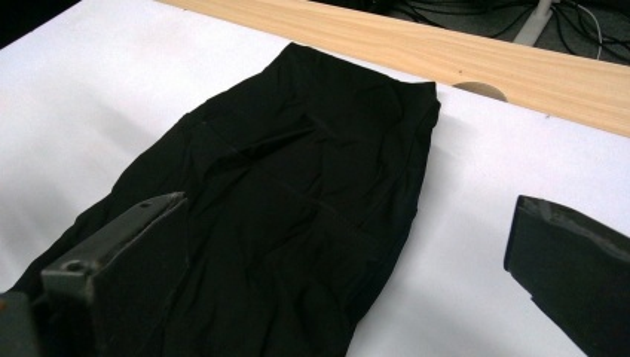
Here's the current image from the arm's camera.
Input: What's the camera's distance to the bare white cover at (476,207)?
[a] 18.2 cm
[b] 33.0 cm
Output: a
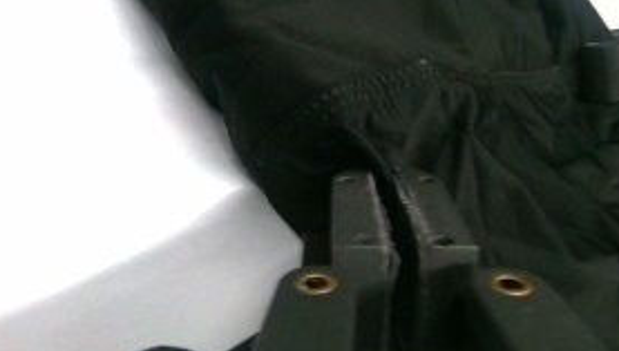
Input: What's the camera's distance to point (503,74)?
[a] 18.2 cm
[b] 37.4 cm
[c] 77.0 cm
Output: a
